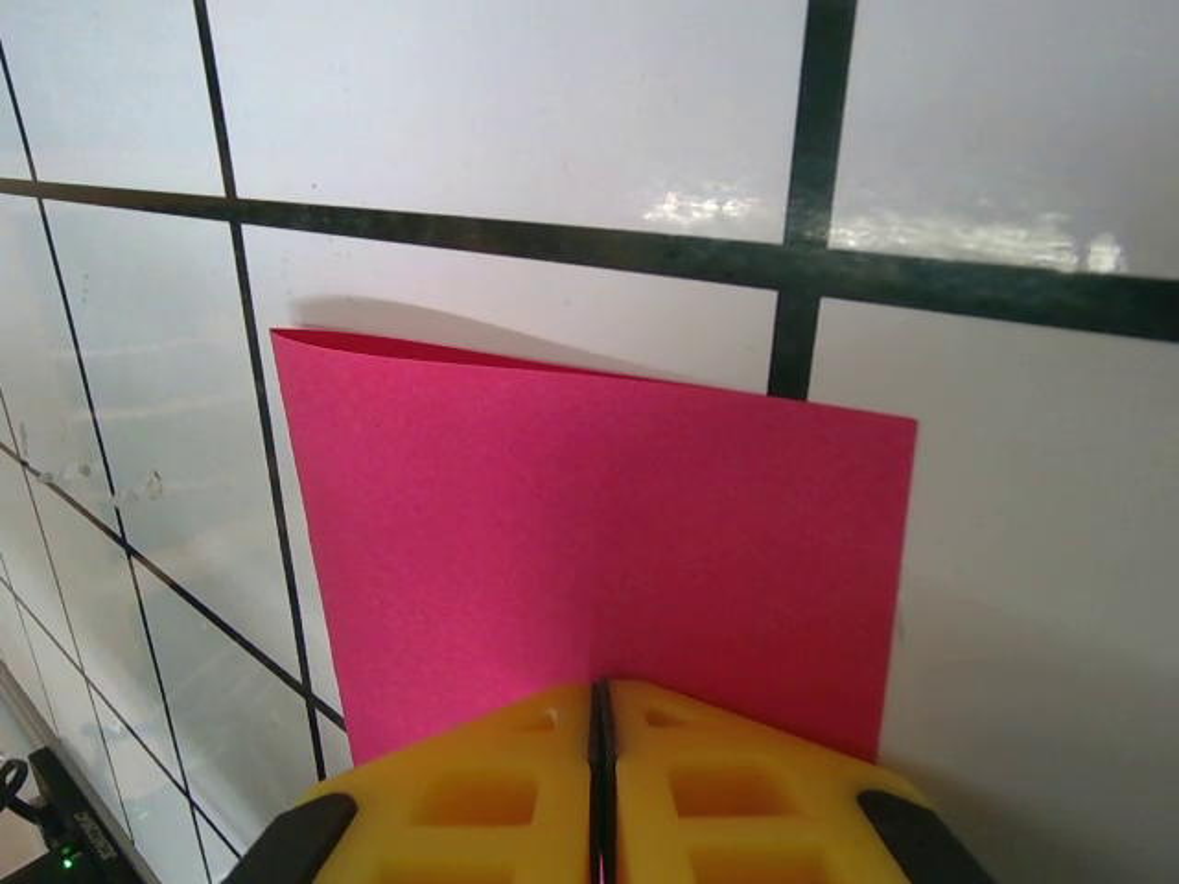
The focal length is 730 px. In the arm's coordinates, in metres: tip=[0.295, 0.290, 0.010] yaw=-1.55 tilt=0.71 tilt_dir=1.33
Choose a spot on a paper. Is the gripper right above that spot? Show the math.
Paper: at (590, 516)
Where the gripper would land: (611, 713)
Gap right in the picture ≈ 0.000 m
Gap up in the picture ≈ 0.028 m
Picture right, in the arm's axes = (cos(yaw), sin(yaw)) = (cos(-1.55), sin(-1.55)) = (0.021, -1.000)
Picture up, in the arm's axes = (-sin(yaw), cos(yaw)) = (1.000, 0.021)
Move = gap right × picture right + gap up × picture up = 0.000 × (0.021, -1.000) + 0.028 × (1.000, 0.021) = (0.028, 0.001) m
New position = tip + move = (0.295, 0.290) + (0.028, 0.001) = (0.323, 0.291) m
Length of the move = √(0.028² + 0.001²) = 0.028 m
Lined up (within 0.02 m)? 0.028 ≥ 0.02, so no
